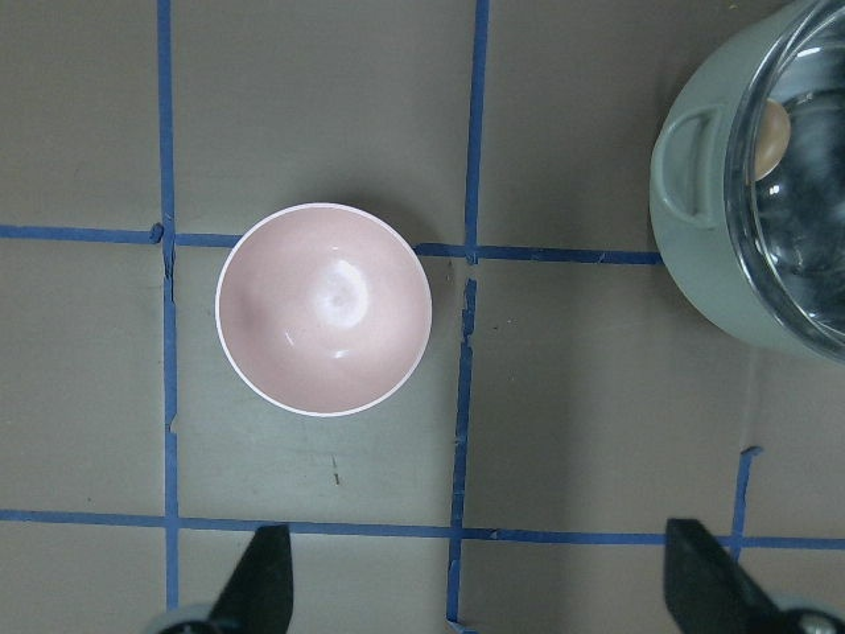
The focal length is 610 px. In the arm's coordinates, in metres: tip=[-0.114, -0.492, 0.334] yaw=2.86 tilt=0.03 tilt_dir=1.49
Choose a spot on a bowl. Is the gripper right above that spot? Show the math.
Bowl: pixel (324, 297)
Going straight down, the gripper lands at: (439, 335)
Gap right in the picture ≈ -0.092 m
Gap up in the picture ≈ 0.033 m
Picture right, in the arm's axes = (cos(yaw), sin(yaw)) = (cos(2.86), sin(2.86)) = (-0.961, 0.278)
Picture up, in the arm's axes = (-sin(yaw), cos(yaw)) = (-0.278, -0.961)
Move = gap right * picture right + gap up * picture up = -0.092 * (-0.961, 0.278) + 0.033 * (-0.278, -0.961) = (0.079, -0.057) m
Target = tip + move = (-0.114, -0.492) + (0.079, -0.057) = (-0.035, -0.549) m
Distance to move = sqrt(0.079^2 + (-0.057)^2) = 0.097 m
Lined up (within 0.02 m)? 0.097 >= 0.02, so no
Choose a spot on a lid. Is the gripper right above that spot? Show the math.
Lid: pixel (784, 165)
Going straight down, the gripper lands at: (439, 335)
Gap right in the picture ≈ 0.252 m
Gap up in the picture ≈ 0.128 m
Picture right, in the arm's axes = (cos(yaw), sin(yaw)) = (cos(2.86), sin(2.86)) = (-0.961, 0.278)
Picture up, in the arm's axes = (-sin(yaw), cos(yaw)) = (-0.278, -0.961)
Move = gap right * picture right + gap up * picture up = 0.252 * (-0.961, 0.278) + 0.128 * (-0.278, -0.961) = (-0.278, -0.053) m
Target = tip + move = (-0.114, -0.492) + (-0.278, -0.053) = (-0.392, -0.545) m
Distance to move = sqrt((-0.278)^2 + (-0.053)^2) = 0.283 m
Lined up (within 0.02 m)? 0.283 >= 0.02, so no
